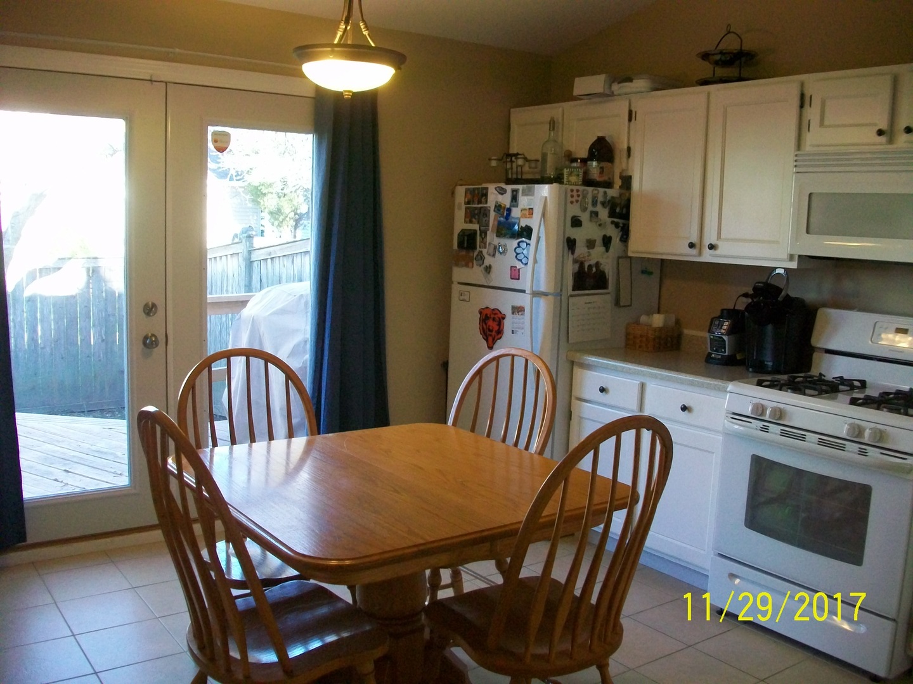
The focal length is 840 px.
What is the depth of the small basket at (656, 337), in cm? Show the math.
Edge pixels: (625, 335), (681, 339)
Actual size ≈ 27.6 cm
Size in pixels = √((681 − 625)² + (339 − 335)²) = 56 px
Depth = focal length × actual size / size in pixels = 840 × 27.6 / 56 = 414.0 cm
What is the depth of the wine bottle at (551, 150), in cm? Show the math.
Edge pixels: (554, 117), (549, 183)
Actual size ≈ 31.8 cm
Size in pixels = √((554 − 549)² + (183 − 117)²) = 66 px
Depth = focal length × actual size / size in pixels = 840 × 31.8 / 66 = 404.7 cm
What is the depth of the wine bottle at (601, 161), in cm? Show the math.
Edge pixels: (604, 135), (598, 187)
Actual size ≈ 23.8 cm
Size in pixels = √((604 − 598)² + (187 − 135)²) = 52 px
Depth = focal length × actual size / size in pixels = 840 × 23.8 / 52 = 384.5 cm
